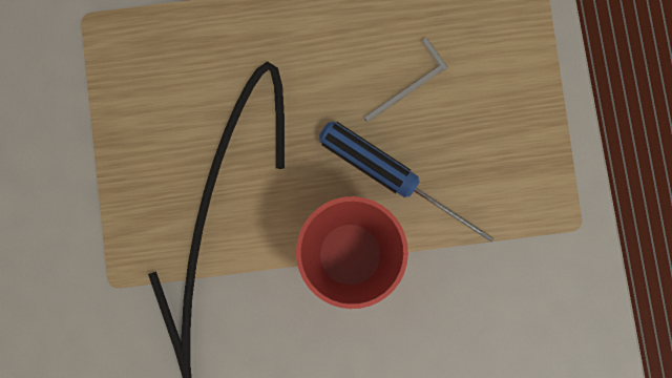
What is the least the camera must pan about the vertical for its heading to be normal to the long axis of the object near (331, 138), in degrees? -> 33 degrees
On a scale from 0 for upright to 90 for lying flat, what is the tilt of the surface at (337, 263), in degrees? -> 90 degrees
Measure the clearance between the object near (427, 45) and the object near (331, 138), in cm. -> 1.4cm
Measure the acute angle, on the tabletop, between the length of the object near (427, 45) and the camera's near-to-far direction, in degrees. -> 57 degrees
